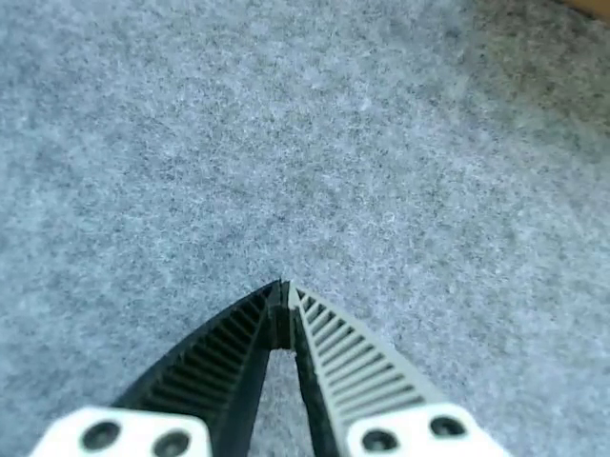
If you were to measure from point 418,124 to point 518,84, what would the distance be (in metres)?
0.04

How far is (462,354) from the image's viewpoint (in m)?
0.14

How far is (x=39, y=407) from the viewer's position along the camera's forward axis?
0.12 meters

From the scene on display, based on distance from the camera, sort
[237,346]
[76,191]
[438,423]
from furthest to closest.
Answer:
[76,191], [237,346], [438,423]

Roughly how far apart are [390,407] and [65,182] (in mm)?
107

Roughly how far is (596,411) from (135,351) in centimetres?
14.8

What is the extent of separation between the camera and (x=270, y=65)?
0.13 metres

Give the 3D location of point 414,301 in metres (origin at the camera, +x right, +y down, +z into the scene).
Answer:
(0.035, 0.023, 0.136)

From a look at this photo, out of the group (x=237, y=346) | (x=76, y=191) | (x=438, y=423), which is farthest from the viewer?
(x=76, y=191)

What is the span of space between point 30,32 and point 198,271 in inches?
3.36

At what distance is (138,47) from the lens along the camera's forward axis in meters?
0.13

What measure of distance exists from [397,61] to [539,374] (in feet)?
0.36

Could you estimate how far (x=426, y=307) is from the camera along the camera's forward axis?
5.37 inches

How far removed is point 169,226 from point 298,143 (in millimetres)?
47

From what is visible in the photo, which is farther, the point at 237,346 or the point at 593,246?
the point at 593,246

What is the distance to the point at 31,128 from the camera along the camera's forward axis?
124 millimetres

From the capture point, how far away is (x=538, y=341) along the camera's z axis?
0.460 ft

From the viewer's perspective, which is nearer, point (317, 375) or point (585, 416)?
point (317, 375)

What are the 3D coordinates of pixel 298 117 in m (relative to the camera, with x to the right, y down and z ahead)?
(-0.002, -0.035, 0.134)

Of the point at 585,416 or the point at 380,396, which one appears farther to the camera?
the point at 585,416

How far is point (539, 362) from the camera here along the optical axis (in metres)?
0.14

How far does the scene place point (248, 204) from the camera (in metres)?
0.13

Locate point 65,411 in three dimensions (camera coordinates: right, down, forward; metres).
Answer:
(-0.067, 0.051, 0.120)
